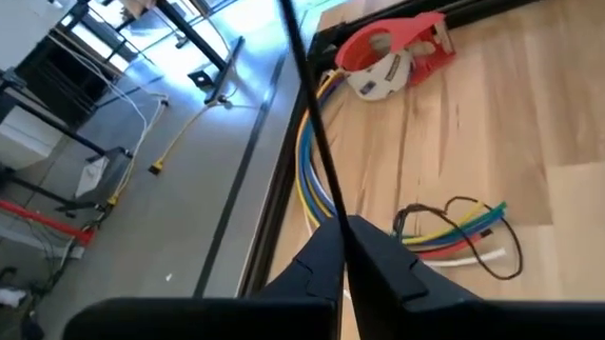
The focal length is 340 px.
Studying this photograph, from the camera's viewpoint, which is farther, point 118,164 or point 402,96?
point 118,164

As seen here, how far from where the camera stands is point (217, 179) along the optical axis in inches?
81.48

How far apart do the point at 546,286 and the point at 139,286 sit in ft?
6.828

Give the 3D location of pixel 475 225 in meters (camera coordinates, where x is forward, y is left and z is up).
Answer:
(0.278, -0.144, -0.046)

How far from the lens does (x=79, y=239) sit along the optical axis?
2613 millimetres

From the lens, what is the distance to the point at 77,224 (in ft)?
9.104

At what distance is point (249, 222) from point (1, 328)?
2.169 metres

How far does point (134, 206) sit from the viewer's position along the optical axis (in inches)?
97.73

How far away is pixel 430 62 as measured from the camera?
40.9 cm

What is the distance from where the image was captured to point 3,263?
2880 millimetres

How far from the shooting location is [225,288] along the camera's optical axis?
153.4 cm

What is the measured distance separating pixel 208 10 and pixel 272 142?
226.3cm

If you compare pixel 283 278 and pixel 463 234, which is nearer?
pixel 283 278

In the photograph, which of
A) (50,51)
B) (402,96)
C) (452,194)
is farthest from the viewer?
(50,51)

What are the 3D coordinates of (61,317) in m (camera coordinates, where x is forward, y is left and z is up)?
(2.195, 1.565, -0.959)

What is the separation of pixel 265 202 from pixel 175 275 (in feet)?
5.183

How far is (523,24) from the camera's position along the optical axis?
0.373 m

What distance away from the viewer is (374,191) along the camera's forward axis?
36.8 cm

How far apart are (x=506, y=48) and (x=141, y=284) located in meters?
2.065

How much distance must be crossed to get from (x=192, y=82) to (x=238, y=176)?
5.265 feet

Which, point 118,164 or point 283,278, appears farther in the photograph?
point 118,164

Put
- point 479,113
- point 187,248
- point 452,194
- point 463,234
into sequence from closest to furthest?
point 463,234 < point 452,194 < point 479,113 < point 187,248

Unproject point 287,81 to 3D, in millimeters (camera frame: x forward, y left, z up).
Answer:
(2264, 101, 582)
